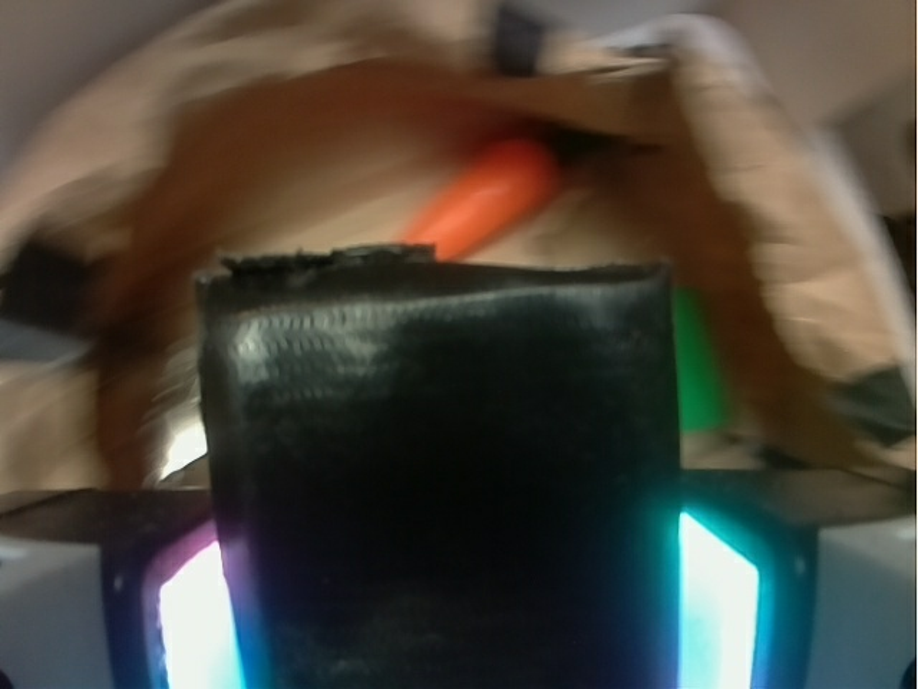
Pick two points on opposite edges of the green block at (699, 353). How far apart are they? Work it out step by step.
Physical size ≈ 5.7 cm
Endpoints: (696, 299), (704, 431)
Apparent size = √((704 − 696)² + (431 − 299)²) = 132 px
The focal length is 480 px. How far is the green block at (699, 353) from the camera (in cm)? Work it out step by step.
Depth = focal length × physical size ÷ apparent size = 480 × 5.7 ÷ 132 = 20.7 cm
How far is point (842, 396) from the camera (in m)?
0.12
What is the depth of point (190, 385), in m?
0.20
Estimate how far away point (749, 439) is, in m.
0.19
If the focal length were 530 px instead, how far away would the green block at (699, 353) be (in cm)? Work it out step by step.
Depth = focal length × physical size ÷ apparent size = 530 × 5.7 ÷ 132 = 22.9 cm
